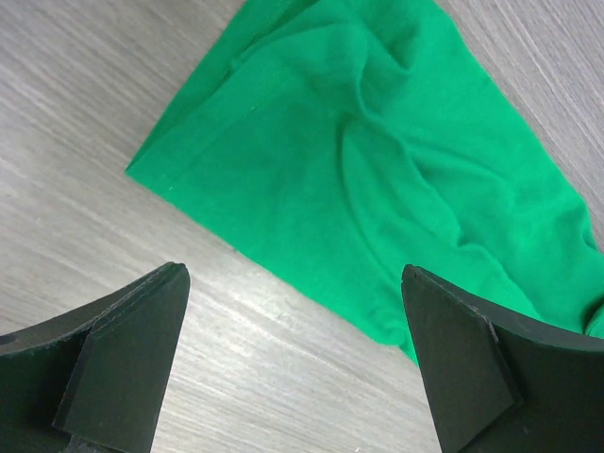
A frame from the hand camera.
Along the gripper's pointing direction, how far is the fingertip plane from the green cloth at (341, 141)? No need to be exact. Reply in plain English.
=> The green cloth: 0.10 meters.
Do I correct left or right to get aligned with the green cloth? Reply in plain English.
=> I'd say right.
